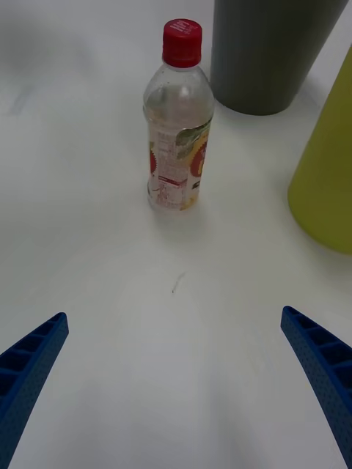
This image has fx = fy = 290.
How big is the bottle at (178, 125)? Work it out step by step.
Real span ≈ 20.1 cm
Edges: (178, 19), (178, 210)
Apparent span = 210 - 19 = 191 px
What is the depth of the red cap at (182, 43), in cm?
22.1
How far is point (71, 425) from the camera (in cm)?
25.9
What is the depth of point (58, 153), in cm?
42.4
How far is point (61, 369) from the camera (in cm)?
28.1
